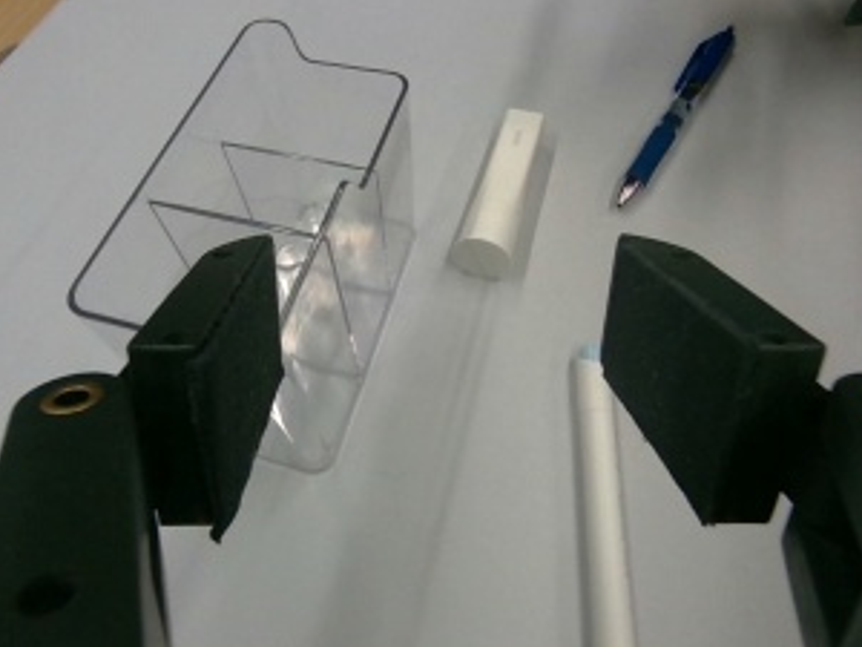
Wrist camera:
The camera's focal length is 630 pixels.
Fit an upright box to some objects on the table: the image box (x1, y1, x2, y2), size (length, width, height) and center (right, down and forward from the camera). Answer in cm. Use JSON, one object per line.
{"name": "white eraser", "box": [448, 109, 543, 279], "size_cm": [8.8, 2.6, 2.5], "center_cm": [3.5, -6.0, 29.3]}
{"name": "clear plastic organizer", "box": [69, 20, 414, 472], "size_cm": [13.2, 6.9, 10.1], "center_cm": [-5.2, -2.6, 23.3]}

